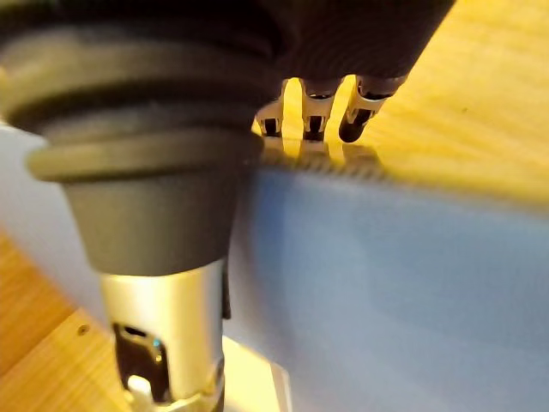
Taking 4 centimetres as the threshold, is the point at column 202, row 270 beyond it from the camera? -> Yes.
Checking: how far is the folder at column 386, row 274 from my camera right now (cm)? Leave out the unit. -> 6.6
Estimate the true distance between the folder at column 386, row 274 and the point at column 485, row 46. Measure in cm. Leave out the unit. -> 15.5
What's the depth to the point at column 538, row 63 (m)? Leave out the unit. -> 0.126
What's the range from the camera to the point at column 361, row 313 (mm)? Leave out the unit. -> 77
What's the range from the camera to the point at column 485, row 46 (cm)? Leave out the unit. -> 13.6
